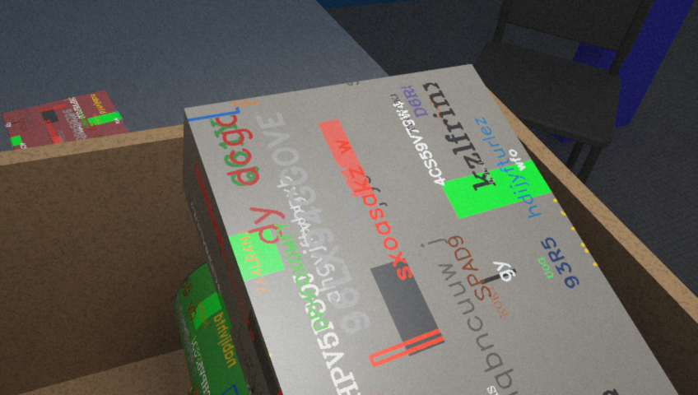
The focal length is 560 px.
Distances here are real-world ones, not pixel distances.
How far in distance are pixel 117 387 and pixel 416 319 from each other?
0.318 meters

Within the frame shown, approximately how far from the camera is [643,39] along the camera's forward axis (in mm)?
2068

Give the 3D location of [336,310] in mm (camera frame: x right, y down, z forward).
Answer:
(-5, 43, 216)

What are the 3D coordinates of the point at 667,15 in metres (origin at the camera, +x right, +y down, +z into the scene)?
(1.153, -0.659, 2.038)

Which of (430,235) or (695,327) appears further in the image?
(695,327)

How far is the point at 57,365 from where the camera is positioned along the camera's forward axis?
1.394 ft

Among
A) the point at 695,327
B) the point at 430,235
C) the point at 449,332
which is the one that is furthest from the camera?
the point at 695,327

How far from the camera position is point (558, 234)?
26.3 cm

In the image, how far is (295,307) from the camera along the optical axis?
0.697ft

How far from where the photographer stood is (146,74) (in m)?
0.770

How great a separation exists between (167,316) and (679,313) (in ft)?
1.125

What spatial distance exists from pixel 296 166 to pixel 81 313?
0.245 m

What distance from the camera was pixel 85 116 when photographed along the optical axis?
0.376m

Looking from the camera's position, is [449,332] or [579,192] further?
[579,192]

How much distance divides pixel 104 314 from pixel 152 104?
38.3 cm

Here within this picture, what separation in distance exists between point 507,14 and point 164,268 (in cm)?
167.4

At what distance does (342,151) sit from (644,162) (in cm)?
231.6

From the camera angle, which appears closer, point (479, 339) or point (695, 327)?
point (479, 339)

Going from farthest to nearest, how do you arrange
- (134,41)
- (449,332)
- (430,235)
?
(134,41) > (430,235) > (449,332)

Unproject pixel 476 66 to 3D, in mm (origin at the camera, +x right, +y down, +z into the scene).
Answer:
(396, -409, 1756)

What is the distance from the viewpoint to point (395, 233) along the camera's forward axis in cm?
24.0

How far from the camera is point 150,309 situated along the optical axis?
16.60 inches

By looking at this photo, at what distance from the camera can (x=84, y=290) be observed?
0.384 m
